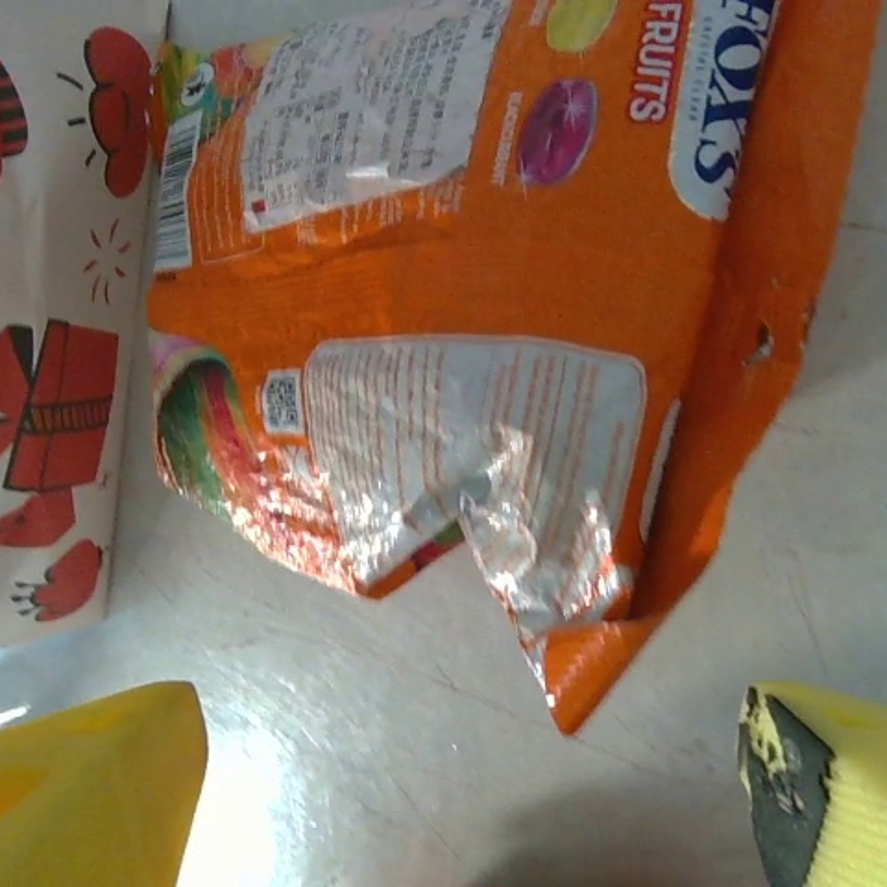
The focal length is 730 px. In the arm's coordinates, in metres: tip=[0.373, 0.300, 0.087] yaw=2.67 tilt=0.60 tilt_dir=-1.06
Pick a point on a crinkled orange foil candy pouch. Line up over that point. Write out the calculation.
Crinkled orange foil candy pouch: at (486, 461)
Spot straight below the gripper: (543, 653)
Error right in the image: about -0.006 m
Error up in the image: about 0.031 m
Image right, in the arm's axes = (cos(yaw), sin(yaw)) = (cos(2.67), sin(2.67)) = (-0.891, 0.454)
Image up, in the arm's axes = (-sin(yaw), cos(yaw)) = (-0.454, -0.891)
Move = error right * image right + error up * image up = -0.006 * (-0.891, 0.454) + 0.031 * (-0.454, -0.891) = (-0.009, -0.030) m
Target = tip + move = (0.373, 0.300) + (-0.009, -0.030) = (0.364, 0.270) m
Length of the move = sqrt((-0.009)^2 + (-0.030)^2) = 0.031 m
Lined up before the move (within 0.02 m)? 0.031 >= 0.02, so no
